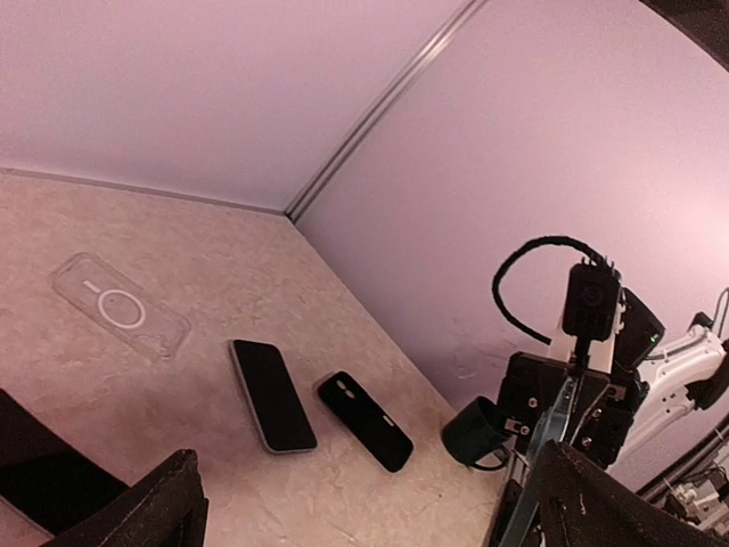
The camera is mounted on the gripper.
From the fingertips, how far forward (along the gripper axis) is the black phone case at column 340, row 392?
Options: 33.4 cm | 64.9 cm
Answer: 33.4 cm
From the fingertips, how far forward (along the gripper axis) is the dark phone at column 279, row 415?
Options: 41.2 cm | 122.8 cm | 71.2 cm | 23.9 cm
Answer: 23.9 cm
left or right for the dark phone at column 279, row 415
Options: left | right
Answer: left
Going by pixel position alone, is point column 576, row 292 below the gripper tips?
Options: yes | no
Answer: no
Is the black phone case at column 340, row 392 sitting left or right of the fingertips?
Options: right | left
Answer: left
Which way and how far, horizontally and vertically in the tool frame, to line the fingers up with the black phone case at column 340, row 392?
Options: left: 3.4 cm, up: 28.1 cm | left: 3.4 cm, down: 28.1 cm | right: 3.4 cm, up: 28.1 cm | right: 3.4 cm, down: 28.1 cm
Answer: left: 3.4 cm, down: 28.1 cm
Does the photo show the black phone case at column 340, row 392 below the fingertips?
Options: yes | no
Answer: no
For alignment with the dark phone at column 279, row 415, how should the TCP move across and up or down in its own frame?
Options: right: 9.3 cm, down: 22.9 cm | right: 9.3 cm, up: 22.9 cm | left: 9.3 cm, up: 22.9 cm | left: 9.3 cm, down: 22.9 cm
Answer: left: 9.3 cm, down: 22.9 cm
